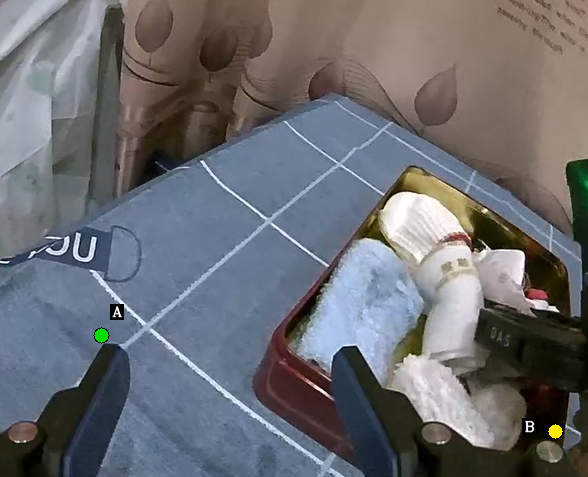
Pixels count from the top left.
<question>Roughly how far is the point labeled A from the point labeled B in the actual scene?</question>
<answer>26.8 centimetres</answer>
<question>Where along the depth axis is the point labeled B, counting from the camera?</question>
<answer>18.5 centimetres</answer>
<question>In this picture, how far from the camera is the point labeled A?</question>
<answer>20.0 centimetres</answer>
